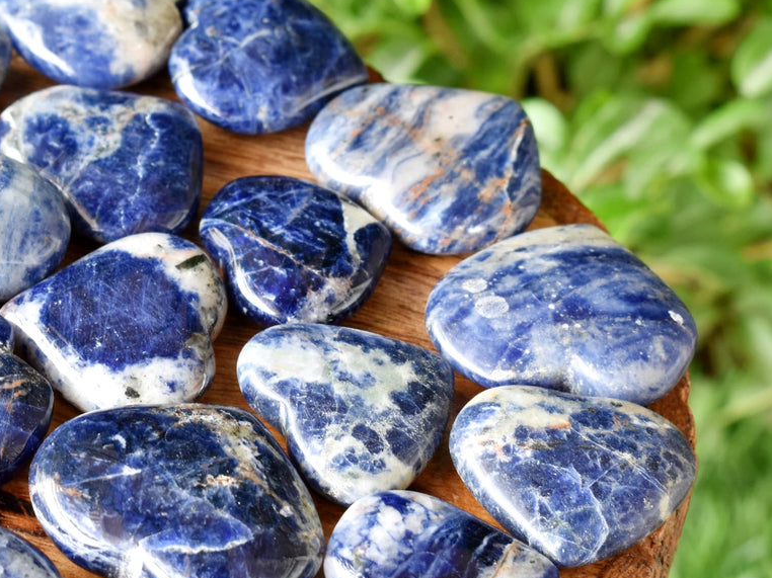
- If you stretched a string from point x=87, y=297 straight to the sodalite heart stone at x=179, y=505, how long would it be in inches? Return JSON.
- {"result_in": 2.0}
- Need depth of point x=234, y=519 from the camera. I need it in inches. Return JSON.
- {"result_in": 11.6}
- What's the straight distance from point x=387, y=524 over to point x=234, y=519 in inches? Return JSON.
- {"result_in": 1.0}
- Give the depth of the sodalite heart stone at x=179, y=505 relative to the camera. I need it in inches. Return JSON.
- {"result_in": 11.7}
